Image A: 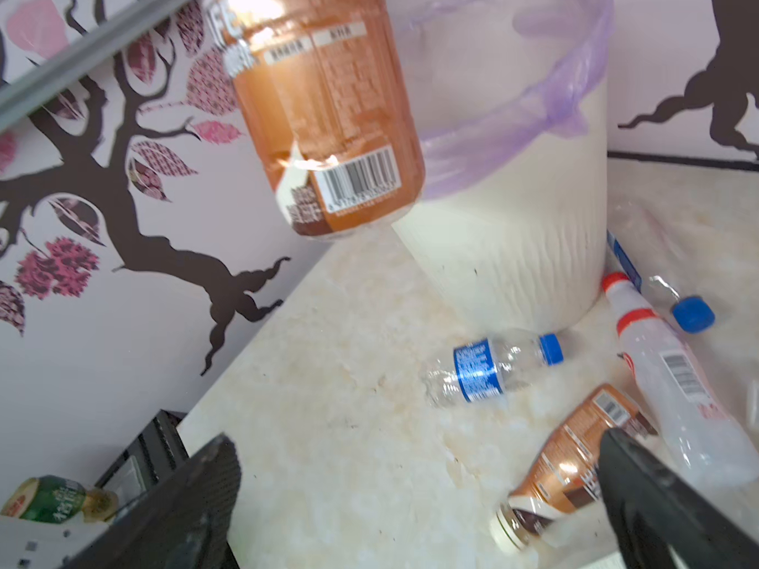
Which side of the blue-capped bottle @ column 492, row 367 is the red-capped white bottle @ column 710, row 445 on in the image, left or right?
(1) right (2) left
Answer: 1
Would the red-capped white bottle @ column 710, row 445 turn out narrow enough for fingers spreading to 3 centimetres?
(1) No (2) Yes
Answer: 1
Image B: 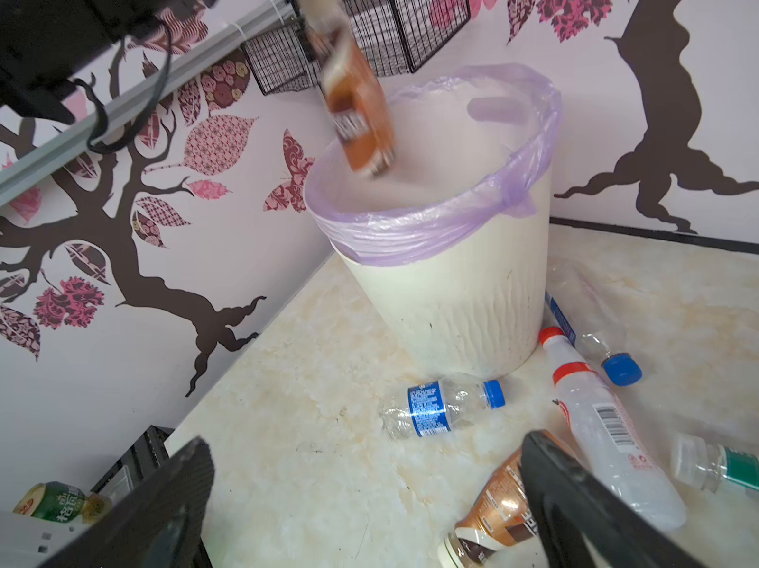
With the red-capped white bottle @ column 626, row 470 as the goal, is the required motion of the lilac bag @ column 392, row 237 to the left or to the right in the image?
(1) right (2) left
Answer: 1
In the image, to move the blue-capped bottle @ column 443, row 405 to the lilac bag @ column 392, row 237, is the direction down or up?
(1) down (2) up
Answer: 2
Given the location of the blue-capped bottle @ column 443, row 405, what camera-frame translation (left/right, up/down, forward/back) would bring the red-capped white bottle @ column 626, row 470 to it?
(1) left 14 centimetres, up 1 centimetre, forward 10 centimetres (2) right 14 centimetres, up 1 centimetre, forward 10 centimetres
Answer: 1
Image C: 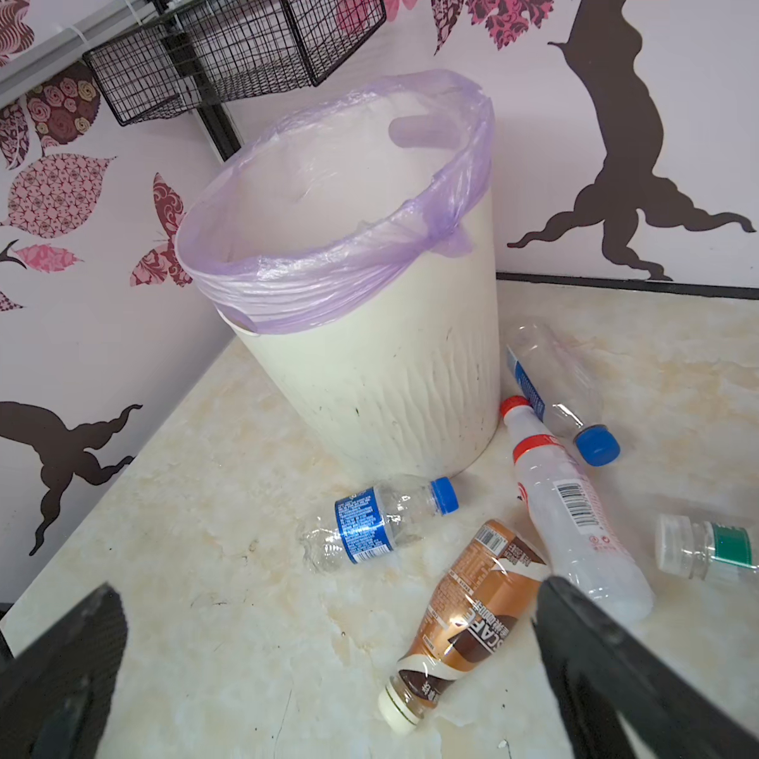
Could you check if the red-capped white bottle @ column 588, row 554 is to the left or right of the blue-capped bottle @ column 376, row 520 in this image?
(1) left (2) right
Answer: 2
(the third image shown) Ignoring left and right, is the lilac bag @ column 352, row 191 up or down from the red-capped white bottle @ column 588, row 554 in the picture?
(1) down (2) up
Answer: 2
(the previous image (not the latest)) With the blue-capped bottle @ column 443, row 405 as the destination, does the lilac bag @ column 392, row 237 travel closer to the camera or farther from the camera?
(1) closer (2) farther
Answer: 2
